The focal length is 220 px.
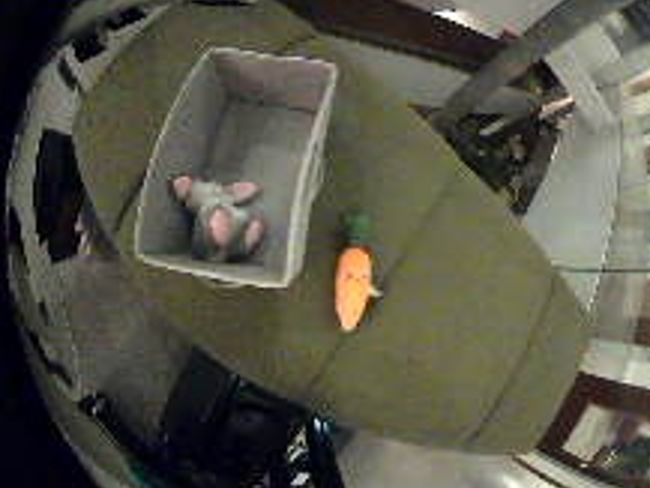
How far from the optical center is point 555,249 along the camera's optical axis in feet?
6.095

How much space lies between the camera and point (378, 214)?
47.4 cm

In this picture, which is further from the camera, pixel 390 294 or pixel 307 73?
pixel 390 294

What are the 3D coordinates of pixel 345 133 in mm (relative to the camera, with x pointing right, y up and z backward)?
(35, 246, -473)

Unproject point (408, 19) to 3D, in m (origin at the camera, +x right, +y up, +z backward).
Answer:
(1.085, 4.068, -2.678)

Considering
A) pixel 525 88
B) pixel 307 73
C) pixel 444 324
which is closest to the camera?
pixel 307 73

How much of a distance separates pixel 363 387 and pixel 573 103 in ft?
22.327

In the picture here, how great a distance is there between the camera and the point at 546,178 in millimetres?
2779

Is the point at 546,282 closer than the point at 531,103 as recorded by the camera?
Yes

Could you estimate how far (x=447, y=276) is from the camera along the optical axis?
47.9 cm

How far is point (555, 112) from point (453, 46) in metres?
3.203

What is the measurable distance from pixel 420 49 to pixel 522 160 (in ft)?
11.996

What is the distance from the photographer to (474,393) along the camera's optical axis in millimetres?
477

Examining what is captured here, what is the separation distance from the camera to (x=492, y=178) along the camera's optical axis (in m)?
3.897

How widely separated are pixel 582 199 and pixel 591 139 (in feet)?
6.618

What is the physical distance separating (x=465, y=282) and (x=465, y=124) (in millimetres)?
5158

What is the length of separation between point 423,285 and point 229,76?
597mm

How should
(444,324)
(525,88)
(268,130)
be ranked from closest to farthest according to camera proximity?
(268,130)
(444,324)
(525,88)

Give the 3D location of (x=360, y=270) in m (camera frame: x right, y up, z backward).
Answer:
(0.063, -0.049, -0.406)

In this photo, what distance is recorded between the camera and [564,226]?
187.8 cm

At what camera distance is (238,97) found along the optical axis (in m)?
0.430

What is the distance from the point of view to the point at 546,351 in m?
0.494

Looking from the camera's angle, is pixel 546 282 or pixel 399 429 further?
pixel 546 282
